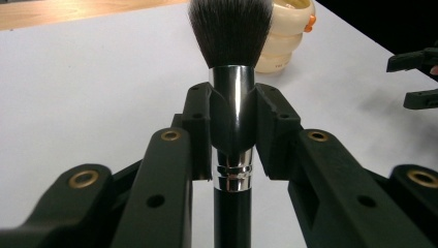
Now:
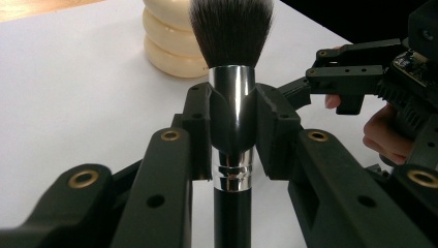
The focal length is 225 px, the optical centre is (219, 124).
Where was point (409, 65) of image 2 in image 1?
out of view
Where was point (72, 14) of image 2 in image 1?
[167, 10]
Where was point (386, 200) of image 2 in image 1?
on the gripper
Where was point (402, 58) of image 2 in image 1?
out of view
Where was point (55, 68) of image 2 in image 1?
[159, 51]
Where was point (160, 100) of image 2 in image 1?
hidden
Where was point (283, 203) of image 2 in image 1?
hidden
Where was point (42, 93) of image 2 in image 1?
[152, 69]
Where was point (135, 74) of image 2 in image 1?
hidden
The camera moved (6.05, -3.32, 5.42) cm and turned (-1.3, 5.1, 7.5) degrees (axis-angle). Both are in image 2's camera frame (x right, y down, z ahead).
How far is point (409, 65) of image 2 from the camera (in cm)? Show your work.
In image 1: out of view, so can't triangulate
Depth by eye ≈ 14.7 cm
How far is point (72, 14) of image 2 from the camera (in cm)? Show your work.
In image 1: (167, 10)
Lens distortion: small
Corrected for the turn = (167, 10) rotated by (1.3, -5.1, -7.5) degrees = (129, 10)
Parallax in x = 129 - 72 = 57 px
Pixels from centre = 129 - 219 = -90 px
Depth = (focal length × move right - pixels from centre × move ahead) / parallax = (225 × 6.05 - (-90) × 5.42) / 57 = (1361.25 - (-487.8)) / 57 = 1849.05 / 57 = 32.4 cm
